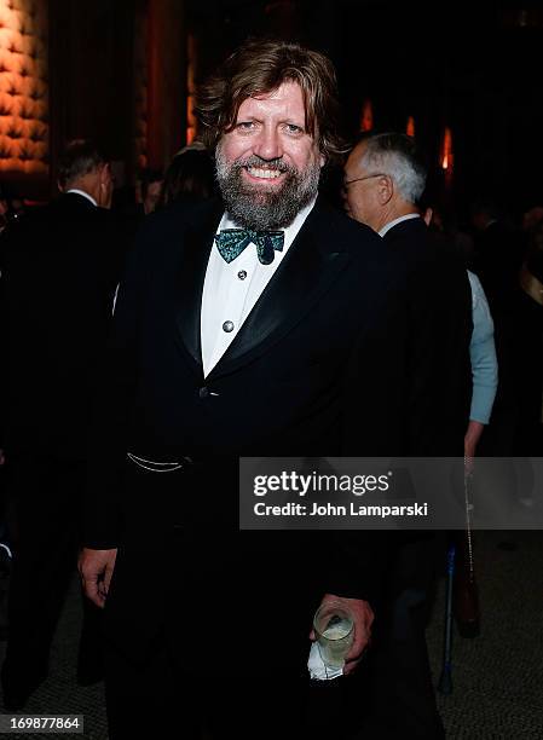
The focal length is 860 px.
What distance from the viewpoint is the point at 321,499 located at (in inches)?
70.5

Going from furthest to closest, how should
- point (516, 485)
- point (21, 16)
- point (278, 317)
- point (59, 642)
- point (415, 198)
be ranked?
point (21, 16), point (516, 485), point (59, 642), point (415, 198), point (278, 317)

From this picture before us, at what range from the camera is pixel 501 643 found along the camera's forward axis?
138 inches

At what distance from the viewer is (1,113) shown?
734cm

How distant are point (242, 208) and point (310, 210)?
6.1 inches

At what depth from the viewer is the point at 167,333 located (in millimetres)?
1779

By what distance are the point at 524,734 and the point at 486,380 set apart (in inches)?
49.0

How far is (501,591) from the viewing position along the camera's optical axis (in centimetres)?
404

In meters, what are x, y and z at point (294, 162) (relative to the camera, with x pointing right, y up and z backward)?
(0.05, 0.43, -1.80)

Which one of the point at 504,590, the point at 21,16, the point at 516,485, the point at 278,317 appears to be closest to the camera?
the point at 278,317

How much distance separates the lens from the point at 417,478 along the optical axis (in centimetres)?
249

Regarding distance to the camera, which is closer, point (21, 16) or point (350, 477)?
point (350, 477)

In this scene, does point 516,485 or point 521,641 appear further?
point 516,485

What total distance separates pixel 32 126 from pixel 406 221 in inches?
234

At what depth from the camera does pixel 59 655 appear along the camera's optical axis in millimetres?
3297

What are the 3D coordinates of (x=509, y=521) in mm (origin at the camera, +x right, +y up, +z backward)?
(1384, -882, -4992)

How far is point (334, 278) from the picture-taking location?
1.71 meters

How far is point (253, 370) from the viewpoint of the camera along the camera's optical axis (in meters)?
1.70

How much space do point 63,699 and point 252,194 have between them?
203cm

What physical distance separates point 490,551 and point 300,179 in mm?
3267

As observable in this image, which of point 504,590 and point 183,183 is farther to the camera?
point 504,590

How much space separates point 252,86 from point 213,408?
675 millimetres

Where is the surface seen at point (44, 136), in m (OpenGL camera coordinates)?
(-2.10, 2.17, -7.95)
